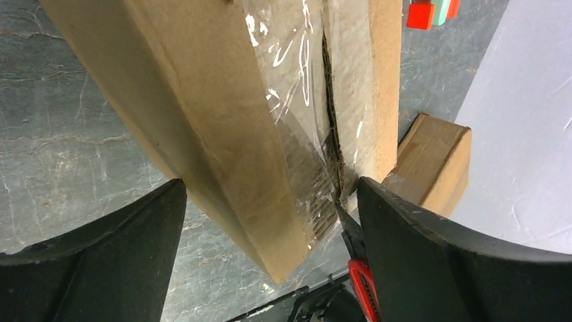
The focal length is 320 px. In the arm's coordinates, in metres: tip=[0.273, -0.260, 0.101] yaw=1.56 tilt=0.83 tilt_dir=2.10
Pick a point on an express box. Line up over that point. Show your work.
Express box: at (236, 101)
Spot straight below the gripper: (269, 186)
Offset right in the image ≈ -0.031 m
Offset up in the image ≈ 0.056 m
Image right, in the arm's axes = (cos(yaw), sin(yaw)) = (cos(1.56), sin(1.56)) = (0.011, 1.000)
Image up, in the arm's axes = (-sin(yaw), cos(yaw)) = (-1.000, 0.011)
Move = offset right · image right + offset up · image up = -0.031 · (0.011, 1.000) + 0.056 · (-1.000, 0.011) = (-0.056, -0.030) m
New position = tip + move = (0.273, -0.260) + (-0.056, -0.030) = (0.217, -0.290) m
Length of the move = √((-0.056)² + (-0.030)²) = 0.064 m
Lined up before the move (within 0.02 m)? 0.064 ≥ 0.02, so no
